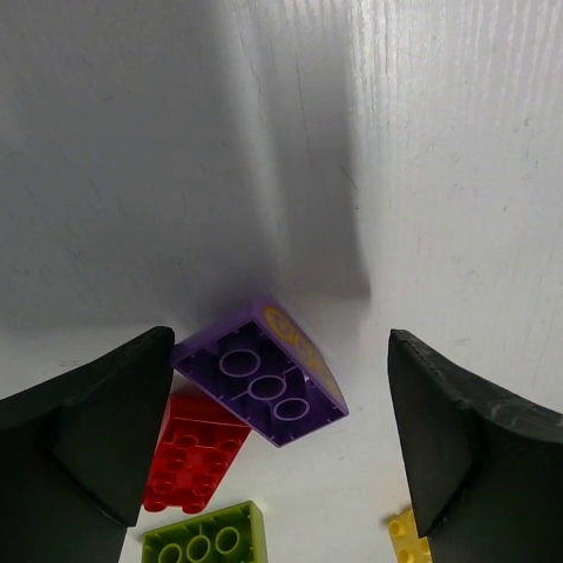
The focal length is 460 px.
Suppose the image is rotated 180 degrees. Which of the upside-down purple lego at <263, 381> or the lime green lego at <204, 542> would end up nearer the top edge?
The lime green lego
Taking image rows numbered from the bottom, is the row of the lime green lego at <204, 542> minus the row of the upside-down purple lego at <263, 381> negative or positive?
Negative
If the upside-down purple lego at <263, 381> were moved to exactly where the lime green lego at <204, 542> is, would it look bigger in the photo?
No
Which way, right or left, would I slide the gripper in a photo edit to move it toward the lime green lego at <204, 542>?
Left
